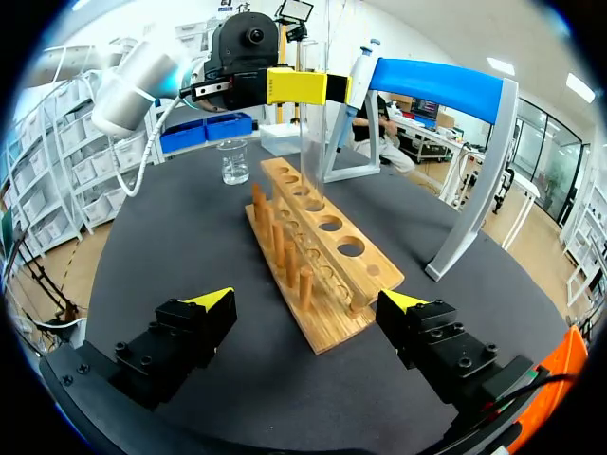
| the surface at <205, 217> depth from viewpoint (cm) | 30.8 |
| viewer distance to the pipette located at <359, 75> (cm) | 25.9 |
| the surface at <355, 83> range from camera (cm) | 26.8 |
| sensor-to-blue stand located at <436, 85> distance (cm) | 17.9 |
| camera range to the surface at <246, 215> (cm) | 31.5 |
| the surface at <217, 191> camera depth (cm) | 37.6 |
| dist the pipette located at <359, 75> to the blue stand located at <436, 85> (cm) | 13.2 |
